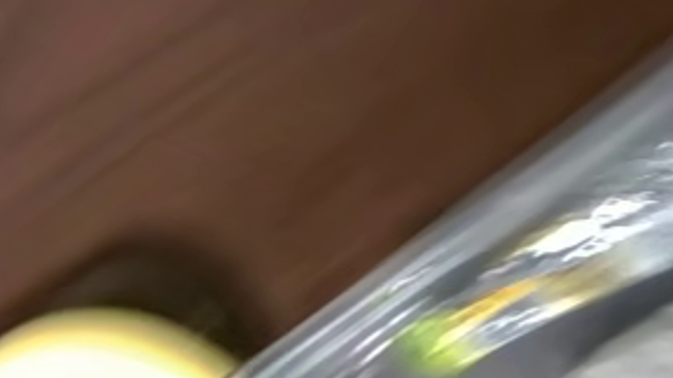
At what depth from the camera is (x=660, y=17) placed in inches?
10.11

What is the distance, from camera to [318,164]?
29.6 centimetres

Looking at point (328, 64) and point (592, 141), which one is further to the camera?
point (328, 64)

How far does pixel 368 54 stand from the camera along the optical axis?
29.1 centimetres

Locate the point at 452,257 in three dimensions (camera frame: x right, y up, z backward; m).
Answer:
(0.043, -0.025, -0.273)

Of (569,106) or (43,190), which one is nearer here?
(569,106)

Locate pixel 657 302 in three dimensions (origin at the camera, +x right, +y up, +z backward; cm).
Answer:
(10.9, -3.8, -24.5)

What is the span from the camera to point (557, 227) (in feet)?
0.75

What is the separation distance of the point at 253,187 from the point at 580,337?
5.41 inches

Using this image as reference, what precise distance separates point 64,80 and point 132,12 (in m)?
0.04

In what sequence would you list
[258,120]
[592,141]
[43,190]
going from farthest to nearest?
[43,190] > [258,120] > [592,141]

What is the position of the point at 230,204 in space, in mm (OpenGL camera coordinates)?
(-41, -7, -308)

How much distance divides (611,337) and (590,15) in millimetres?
114

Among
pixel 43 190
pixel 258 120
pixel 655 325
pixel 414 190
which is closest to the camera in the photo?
pixel 655 325

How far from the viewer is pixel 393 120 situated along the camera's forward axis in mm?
287

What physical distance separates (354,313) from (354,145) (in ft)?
0.21

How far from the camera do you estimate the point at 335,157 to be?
294 mm

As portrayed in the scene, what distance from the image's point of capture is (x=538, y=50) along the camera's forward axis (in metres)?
0.27

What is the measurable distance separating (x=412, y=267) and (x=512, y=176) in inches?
1.96

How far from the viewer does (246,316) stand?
11.94 inches

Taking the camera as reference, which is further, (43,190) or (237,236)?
(43,190)

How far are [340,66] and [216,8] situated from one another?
56mm

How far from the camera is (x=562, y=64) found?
268mm
